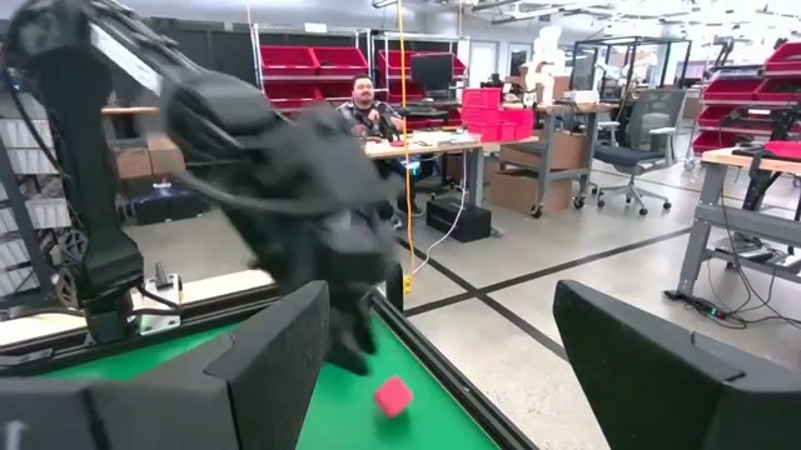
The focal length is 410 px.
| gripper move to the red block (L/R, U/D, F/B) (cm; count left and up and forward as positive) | [2.1, -27.4, 25.6] |
